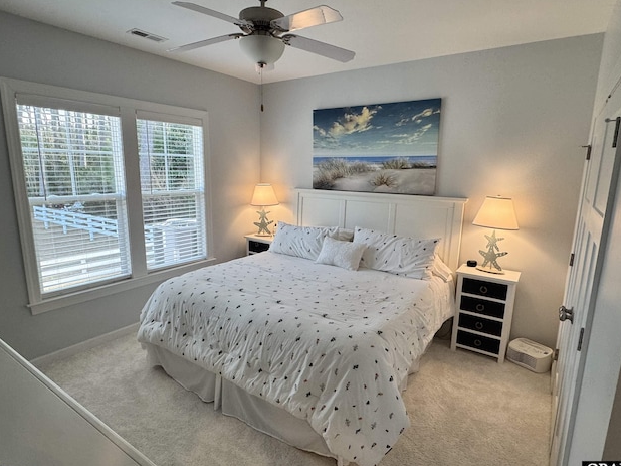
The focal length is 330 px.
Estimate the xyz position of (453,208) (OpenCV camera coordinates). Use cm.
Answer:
(139, -23, 325)

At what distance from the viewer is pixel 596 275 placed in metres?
1.10

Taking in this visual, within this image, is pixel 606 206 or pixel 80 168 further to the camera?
pixel 80 168

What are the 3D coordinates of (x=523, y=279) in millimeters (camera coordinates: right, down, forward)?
(1948, 424, 3066)

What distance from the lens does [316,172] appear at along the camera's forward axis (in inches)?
163

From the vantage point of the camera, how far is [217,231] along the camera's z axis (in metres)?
4.16

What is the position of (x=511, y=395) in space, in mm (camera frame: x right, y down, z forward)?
(1510, 1213, 2502)

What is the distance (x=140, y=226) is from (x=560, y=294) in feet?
12.9

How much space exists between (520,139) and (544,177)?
0.39m

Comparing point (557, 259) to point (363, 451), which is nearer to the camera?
point (363, 451)

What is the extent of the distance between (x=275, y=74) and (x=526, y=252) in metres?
3.28

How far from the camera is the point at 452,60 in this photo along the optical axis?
3.16m

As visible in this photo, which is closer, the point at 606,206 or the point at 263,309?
the point at 606,206

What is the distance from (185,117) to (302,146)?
4.61 ft

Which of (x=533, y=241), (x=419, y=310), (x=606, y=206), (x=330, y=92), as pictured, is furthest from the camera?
(x=330, y=92)

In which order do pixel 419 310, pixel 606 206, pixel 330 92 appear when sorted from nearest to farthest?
pixel 606 206
pixel 419 310
pixel 330 92

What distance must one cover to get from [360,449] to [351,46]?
118 inches

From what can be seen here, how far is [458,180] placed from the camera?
329cm

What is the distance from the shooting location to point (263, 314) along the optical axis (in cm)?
217

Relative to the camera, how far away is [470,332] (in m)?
3.06

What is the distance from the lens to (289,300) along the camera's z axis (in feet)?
7.89

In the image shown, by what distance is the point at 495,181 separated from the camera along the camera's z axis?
3104 mm

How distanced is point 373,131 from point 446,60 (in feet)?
3.05
